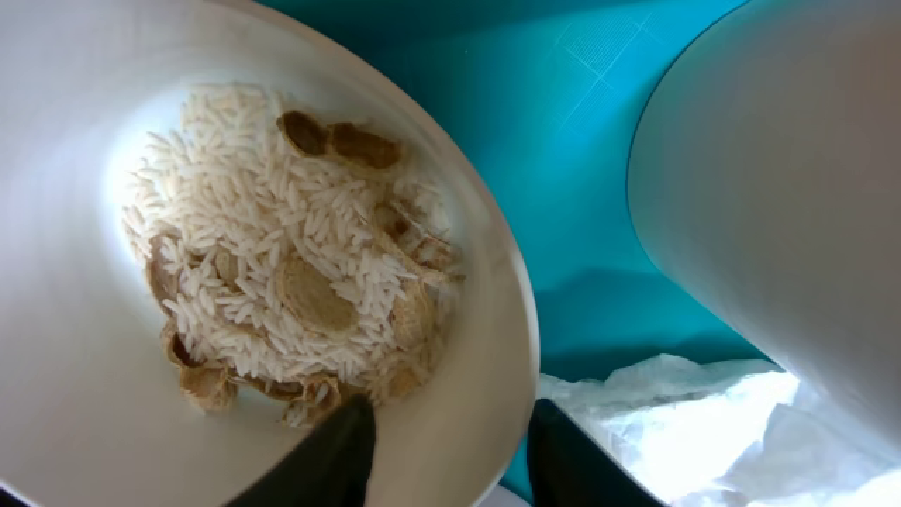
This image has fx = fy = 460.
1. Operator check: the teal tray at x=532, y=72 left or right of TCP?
right
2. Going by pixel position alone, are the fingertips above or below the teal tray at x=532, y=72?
below
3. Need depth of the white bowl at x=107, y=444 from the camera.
about 112 millimeters
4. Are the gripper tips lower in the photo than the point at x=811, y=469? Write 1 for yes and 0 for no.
0
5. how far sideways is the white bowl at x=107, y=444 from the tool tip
left 84 millimeters
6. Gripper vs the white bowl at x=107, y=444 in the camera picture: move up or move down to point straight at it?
down
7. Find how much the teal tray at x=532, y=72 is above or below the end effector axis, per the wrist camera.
up 64 millimeters
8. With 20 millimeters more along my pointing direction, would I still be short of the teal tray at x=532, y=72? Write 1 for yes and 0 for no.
1
